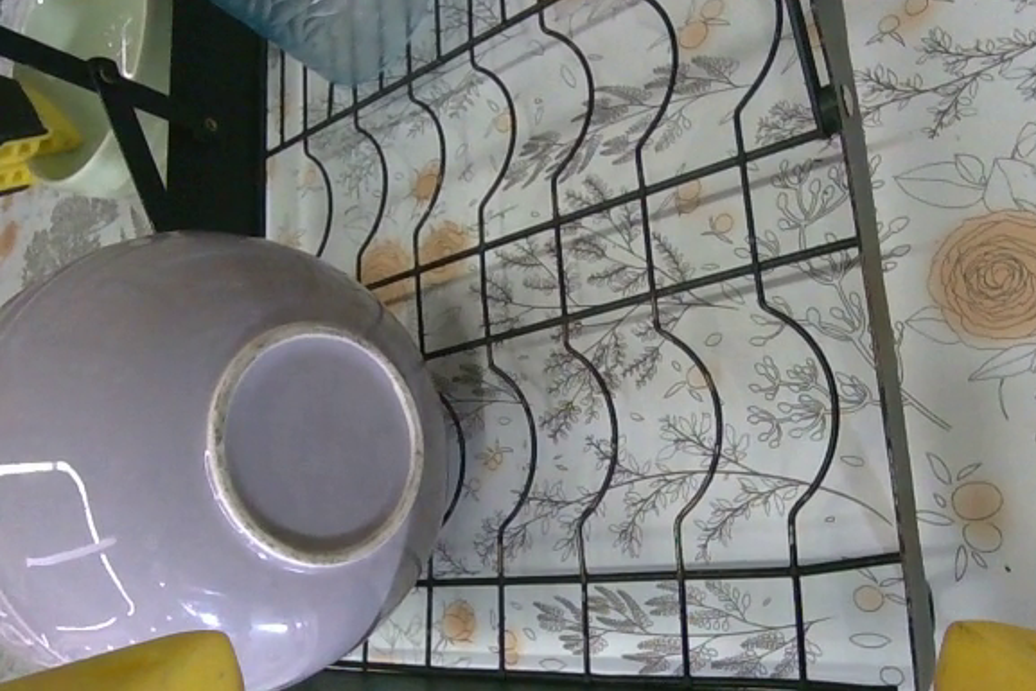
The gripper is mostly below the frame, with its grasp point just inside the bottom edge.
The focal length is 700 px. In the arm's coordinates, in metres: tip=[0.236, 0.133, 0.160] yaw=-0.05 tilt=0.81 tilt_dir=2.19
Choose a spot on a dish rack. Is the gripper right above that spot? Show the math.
Dish rack: at (724, 681)
Spot straight below the gripper: (845, 569)
Gap right in the picture ≈ -0.042 m
Gap up in the picture ≈ -0.037 m
Picture right, in the arm's axes = (cos(yaw), sin(yaw)) = (cos(-0.05), sin(-0.05)) = (0.999, -0.050)
Picture up, in the arm's axes = (-sin(yaw), cos(yaw)) = (0.050, 0.999)
Move = gap right × picture right + gap up × picture up = -0.042 × (0.999, -0.050) + (-0.037) × (0.050, 0.999) = (-0.044, -0.035) m
New position = tip + move = (0.236, 0.133) + (-0.044, -0.035) = (0.192, 0.098) m
Distance to move = √((-0.044)² + (-0.035)²) = 0.056 m
Lined up (within 0.02 m)? 0.056 ≥ 0.02, so no
